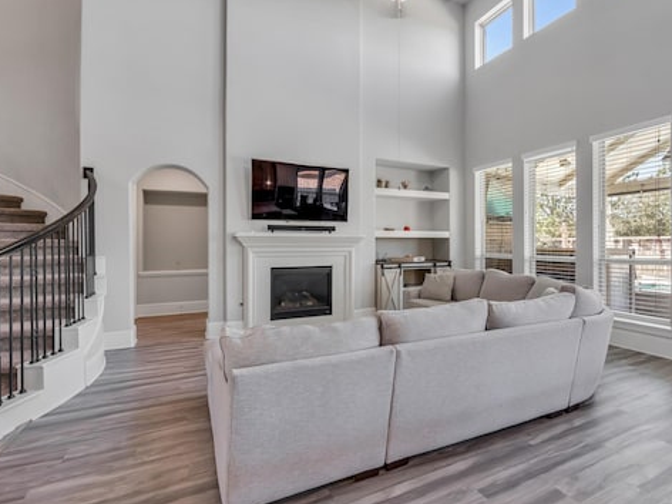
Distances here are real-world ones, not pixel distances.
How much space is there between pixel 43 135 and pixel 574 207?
6.72 metres

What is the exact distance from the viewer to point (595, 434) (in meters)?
2.48

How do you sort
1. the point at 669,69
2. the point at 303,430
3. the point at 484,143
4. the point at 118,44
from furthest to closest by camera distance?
the point at 484,143, the point at 118,44, the point at 669,69, the point at 303,430

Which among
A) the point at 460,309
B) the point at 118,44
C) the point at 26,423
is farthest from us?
the point at 118,44

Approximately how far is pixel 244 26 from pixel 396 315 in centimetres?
498

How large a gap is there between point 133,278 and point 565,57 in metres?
6.13

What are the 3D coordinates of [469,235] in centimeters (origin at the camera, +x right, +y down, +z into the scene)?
(233, -29, 693)

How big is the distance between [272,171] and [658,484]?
496 centimetres

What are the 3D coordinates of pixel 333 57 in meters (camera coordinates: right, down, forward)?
(-0.01, -2.88, 6.06)

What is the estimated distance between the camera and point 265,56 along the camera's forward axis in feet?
18.6

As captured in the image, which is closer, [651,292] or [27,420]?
[27,420]

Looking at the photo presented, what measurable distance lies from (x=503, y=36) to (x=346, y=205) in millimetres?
3772

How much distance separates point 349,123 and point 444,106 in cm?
194

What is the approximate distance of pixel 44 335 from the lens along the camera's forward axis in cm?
324

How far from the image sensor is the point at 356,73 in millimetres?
6189

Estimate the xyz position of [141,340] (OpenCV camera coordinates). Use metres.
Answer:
(-2.30, 1.06, 5.22)

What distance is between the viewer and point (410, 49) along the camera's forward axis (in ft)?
21.8

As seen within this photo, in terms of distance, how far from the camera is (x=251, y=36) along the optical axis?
18.4 feet

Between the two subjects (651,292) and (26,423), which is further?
(651,292)

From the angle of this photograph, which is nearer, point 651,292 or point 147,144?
point 651,292

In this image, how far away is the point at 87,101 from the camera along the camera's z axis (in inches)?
195

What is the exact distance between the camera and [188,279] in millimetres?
7100

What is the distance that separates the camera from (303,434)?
195cm
